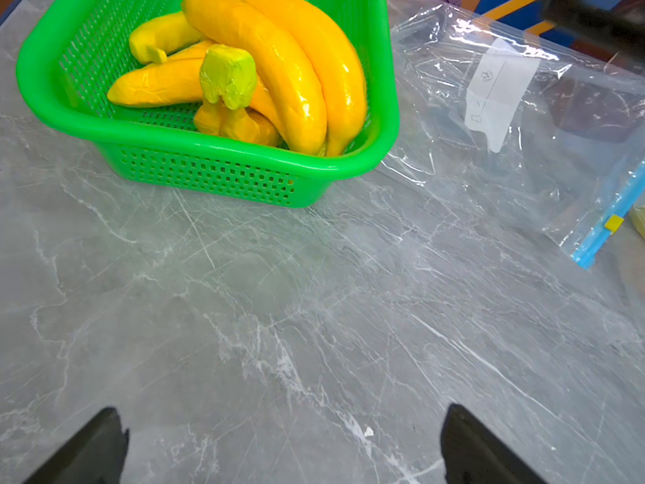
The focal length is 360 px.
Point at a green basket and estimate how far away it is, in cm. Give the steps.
Location: (205, 172)
Edges: (19, 56), (391, 56)
Span in the image = 391 - 19 = 372 px
Physical span ~ 26.6 cm
Depth = focal length * physical span / span in the image = 360 * 26.6 / 372 = 25.7 cm
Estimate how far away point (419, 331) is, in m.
0.283
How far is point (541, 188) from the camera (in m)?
0.380
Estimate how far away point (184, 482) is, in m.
0.215
